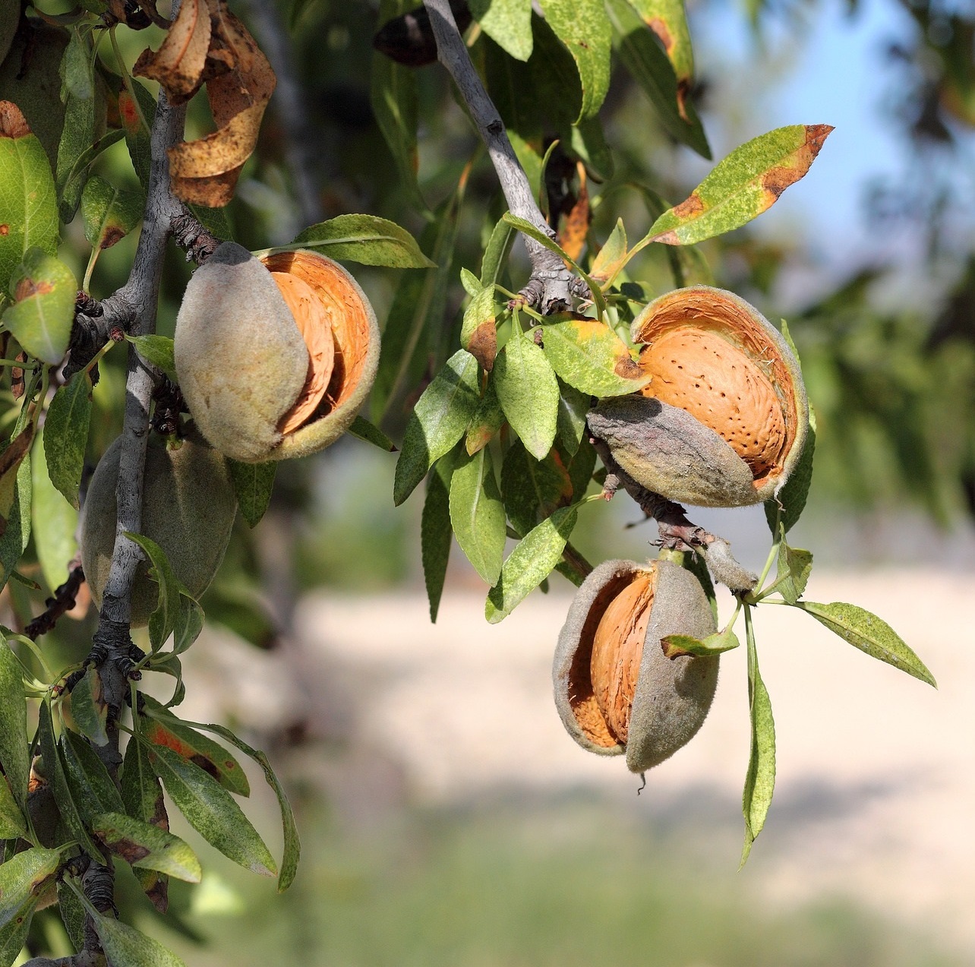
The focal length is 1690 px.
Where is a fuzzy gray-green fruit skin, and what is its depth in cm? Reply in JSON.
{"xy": [238, 353], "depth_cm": 28.5}
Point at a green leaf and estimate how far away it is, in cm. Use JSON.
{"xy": [757, 754], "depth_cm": 30.7}
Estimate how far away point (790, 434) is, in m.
0.313
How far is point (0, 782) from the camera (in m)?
0.287
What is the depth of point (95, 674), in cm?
29.7
